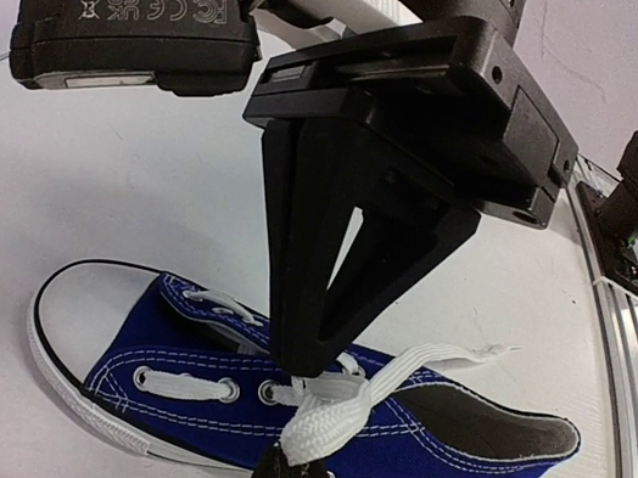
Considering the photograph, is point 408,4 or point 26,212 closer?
point 408,4

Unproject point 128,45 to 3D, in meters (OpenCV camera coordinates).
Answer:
(-0.036, -0.038, 0.068)

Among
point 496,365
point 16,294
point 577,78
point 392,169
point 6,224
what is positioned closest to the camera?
point 392,169

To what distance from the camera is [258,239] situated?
0.277m

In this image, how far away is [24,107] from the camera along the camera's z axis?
30.5 cm

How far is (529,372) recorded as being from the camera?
10.40 inches

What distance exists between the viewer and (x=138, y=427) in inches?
5.72

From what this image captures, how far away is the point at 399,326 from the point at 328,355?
0.461 feet

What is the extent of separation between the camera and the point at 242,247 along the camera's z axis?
0.878 ft

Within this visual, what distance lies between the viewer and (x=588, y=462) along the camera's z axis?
0.221 m

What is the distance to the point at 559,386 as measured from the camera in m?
0.263

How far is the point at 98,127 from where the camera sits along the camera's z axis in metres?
0.314

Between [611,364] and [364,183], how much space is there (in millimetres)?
341

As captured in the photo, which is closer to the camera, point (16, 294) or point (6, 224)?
point (16, 294)

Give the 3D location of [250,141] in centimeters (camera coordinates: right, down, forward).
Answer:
(-6.0, -8.6, 35.6)

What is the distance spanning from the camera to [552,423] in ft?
0.472

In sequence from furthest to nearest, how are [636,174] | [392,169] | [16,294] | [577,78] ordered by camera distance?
[577,78] → [636,174] → [16,294] → [392,169]

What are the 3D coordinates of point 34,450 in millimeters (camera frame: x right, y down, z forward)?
(-128, 97, 140)

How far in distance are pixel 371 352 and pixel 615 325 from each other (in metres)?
0.298

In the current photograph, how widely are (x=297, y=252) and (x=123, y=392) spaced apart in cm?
9.5

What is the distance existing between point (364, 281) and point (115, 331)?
0.339 feet

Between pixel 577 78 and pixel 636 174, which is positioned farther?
pixel 577 78

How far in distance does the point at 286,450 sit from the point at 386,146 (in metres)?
0.076
